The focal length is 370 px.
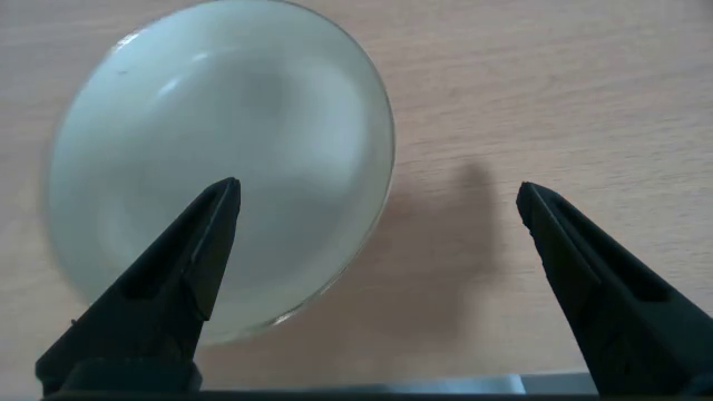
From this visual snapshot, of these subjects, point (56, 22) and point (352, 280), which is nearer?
point (352, 280)

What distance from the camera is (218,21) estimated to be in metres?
0.183

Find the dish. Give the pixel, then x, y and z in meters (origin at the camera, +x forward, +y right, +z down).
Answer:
[223, 167], at (0.181, -0.064, -0.016)

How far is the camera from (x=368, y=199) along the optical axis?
0.545 ft

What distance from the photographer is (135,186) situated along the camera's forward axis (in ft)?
0.596

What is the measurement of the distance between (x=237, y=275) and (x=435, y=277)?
0.281ft

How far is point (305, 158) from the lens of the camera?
0.178 metres

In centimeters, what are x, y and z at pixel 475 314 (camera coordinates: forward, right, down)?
(14.7, 4.9, 4.6)

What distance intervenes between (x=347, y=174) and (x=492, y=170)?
6.7 cm

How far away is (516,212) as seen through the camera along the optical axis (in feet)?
0.522

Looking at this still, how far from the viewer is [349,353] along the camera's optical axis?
14.7 cm

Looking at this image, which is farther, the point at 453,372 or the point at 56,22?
the point at 56,22

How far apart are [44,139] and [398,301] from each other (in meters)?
0.207

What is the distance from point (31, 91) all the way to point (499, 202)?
0.264m

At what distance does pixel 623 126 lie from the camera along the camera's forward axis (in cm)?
16.9

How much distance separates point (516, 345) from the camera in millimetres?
142

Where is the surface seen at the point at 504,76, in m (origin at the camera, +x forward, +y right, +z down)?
(0.184, 0.076, -0.063)
